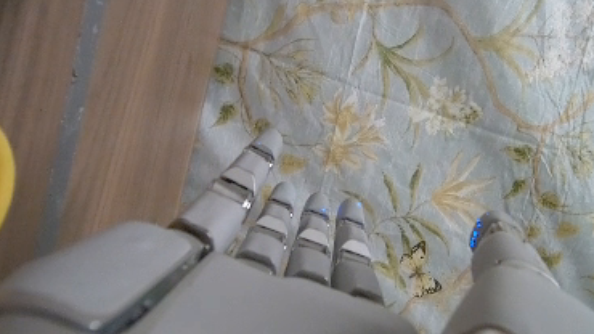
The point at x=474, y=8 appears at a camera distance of 47.4 cm.
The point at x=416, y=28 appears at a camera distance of 48.8 cm.
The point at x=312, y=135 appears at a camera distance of 50.2 cm.
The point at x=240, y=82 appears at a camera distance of 49.9 cm.
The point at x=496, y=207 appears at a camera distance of 51.1 cm.
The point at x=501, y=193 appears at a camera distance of 50.8 cm.
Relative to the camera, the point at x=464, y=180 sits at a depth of 50.9 cm.
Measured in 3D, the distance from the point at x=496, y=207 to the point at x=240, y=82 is 41.1 cm.
